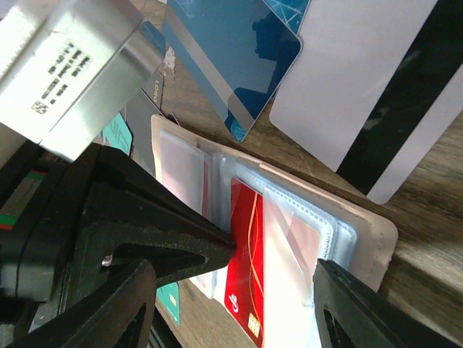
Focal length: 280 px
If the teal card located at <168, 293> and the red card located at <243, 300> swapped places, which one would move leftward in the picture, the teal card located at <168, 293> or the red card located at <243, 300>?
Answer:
The red card.
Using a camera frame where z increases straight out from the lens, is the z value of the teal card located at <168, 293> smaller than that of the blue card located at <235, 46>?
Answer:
No.
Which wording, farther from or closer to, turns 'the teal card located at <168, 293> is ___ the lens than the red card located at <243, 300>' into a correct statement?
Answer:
Farther from.
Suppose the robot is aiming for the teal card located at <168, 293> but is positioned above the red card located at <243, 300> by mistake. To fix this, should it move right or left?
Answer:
Left.
